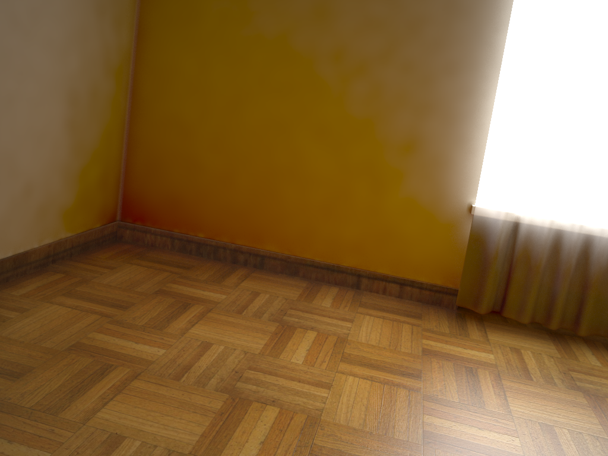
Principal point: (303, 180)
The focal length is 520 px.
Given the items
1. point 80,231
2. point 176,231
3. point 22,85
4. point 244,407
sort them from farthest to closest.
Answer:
point 176,231 > point 80,231 > point 22,85 > point 244,407

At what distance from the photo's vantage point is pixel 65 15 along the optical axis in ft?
6.68

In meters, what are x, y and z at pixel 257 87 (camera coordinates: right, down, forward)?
(-0.21, -0.43, 2.42)

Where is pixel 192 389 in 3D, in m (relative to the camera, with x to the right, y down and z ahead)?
(-0.30, 0.57, 1.43)

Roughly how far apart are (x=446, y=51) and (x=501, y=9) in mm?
269

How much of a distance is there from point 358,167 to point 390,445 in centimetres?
128

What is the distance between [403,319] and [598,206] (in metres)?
0.91

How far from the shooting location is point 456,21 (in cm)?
220

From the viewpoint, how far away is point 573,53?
2.04m

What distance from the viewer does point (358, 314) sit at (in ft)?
6.97

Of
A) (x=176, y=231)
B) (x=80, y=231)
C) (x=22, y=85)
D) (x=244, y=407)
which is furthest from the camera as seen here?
(x=176, y=231)

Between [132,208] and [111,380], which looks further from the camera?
[132,208]

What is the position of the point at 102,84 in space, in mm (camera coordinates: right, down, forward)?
(-900, -432, 2341)

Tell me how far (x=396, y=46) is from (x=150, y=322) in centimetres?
149

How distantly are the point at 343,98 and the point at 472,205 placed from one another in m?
0.73

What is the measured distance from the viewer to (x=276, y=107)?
241 centimetres

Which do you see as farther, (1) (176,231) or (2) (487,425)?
(1) (176,231)

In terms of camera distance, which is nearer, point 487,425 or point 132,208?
point 487,425

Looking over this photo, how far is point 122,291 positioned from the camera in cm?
202

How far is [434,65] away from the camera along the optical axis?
224 centimetres

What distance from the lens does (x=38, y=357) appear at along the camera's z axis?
1482 millimetres

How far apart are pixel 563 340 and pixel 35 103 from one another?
7.49ft

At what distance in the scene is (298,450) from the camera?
124 cm
